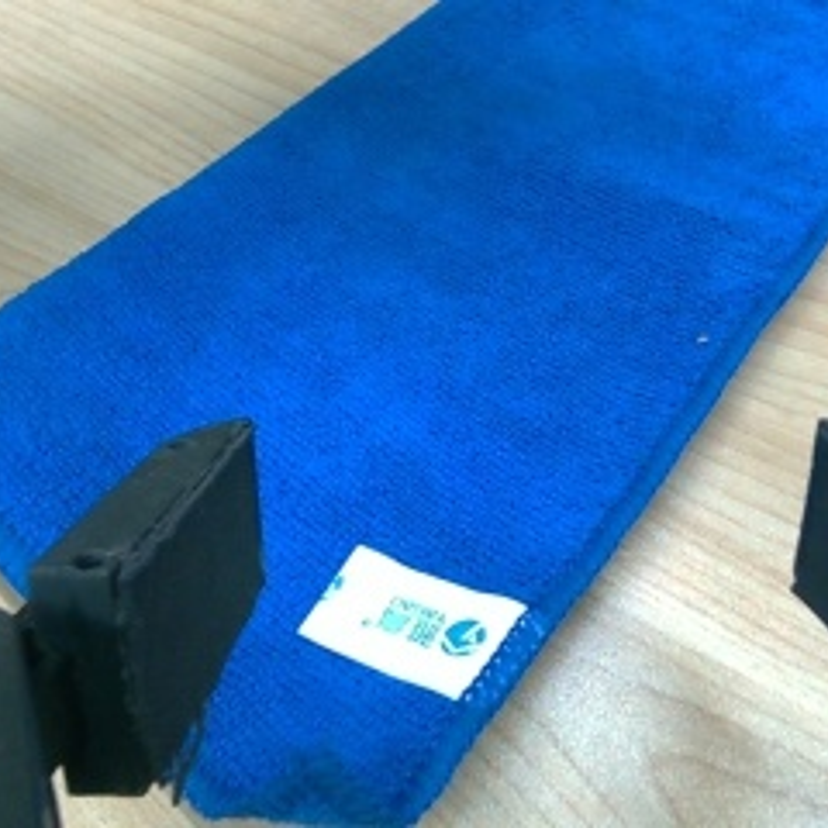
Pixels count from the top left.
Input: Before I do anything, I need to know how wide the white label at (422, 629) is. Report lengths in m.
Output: The width of the white label at (422, 629) is 0.019 meters.
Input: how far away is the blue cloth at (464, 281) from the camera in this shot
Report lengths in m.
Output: Relative to the camera, the blue cloth at (464, 281) sits at a depth of 0.186 meters.
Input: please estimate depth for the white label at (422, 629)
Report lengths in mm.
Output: The distance from the camera to the white label at (422, 629) is 139 millimeters.
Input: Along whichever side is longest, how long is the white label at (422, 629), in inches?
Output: The real-world length of the white label at (422, 629) comes to approximately 1.3 inches.
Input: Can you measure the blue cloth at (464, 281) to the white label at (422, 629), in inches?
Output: Measured point to point, the blue cloth at (464, 281) and the white label at (422, 629) are 3.4 inches apart.
